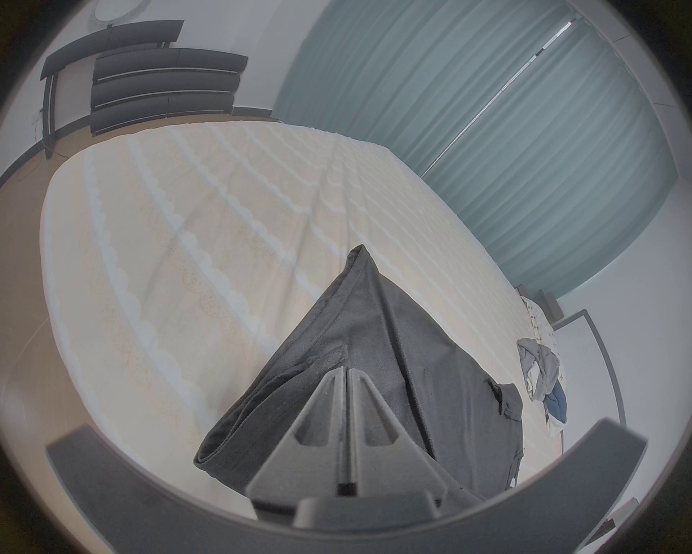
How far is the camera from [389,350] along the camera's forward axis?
0.669 feet

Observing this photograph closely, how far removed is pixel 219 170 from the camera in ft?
0.728

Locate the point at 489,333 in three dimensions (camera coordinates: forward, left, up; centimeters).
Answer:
(41.0, -38.9, -14.9)

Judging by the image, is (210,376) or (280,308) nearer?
(210,376)

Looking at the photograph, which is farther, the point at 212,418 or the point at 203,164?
the point at 203,164

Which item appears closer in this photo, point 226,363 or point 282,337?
point 226,363

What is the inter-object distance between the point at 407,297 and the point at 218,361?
24.4cm

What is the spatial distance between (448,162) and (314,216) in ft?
4.706

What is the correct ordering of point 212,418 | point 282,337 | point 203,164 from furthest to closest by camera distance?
point 203,164, point 282,337, point 212,418

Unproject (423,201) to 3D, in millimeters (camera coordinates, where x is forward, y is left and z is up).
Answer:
(712, -331, 316)

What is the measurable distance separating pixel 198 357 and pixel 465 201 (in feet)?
5.510

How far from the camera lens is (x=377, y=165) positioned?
63.8 centimetres

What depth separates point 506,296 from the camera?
2.552 ft

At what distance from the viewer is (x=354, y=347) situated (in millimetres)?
183

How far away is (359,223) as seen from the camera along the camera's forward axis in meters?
0.328

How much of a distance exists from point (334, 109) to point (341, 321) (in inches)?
76.54

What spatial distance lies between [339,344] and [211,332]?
0.115 meters

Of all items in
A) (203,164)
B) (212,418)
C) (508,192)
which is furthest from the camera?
(508,192)

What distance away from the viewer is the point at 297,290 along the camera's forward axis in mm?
193

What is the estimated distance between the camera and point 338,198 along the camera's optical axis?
33.9 cm

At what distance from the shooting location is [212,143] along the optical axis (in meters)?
0.242

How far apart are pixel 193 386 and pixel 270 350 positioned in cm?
6.8

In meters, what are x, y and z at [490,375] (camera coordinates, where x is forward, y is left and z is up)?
(0.313, -0.319, -0.213)
